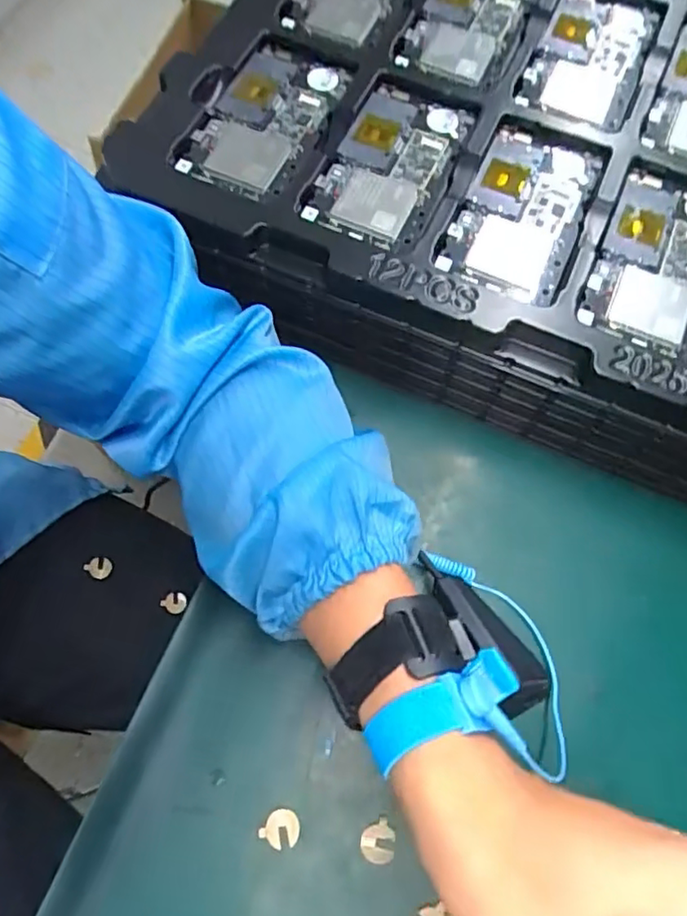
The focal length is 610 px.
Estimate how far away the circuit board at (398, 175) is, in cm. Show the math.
Edge pixels: (418, 96), (353, 238)
True size ≈ 9.5 cm
Apparent size = √((418 - 353)² + (238 - 96)²) = 156 px
Depth = focal length × true size / apparent size = 610 × 9.5 / 156 = 37.1 cm
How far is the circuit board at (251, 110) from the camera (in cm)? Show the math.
Edge pixels: (300, 51), (210, 184)
True size ≈ 9.8 cm
Apparent size = √((300 - 210)² + (184 - 51)²) = 161 px
Depth = focal length × true size / apparent size = 610 × 9.8 / 161 = 37.1 cm
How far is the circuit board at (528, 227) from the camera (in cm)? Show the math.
Edge pixels: (546, 140), (489, 291)
True size ≈ 9.6 cm
Apparent size = √((546 - 489)² + (291 - 140)²) = 161 px
Depth = focal length × true size / apparent size = 610 × 9.6 / 161 = 36.4 cm
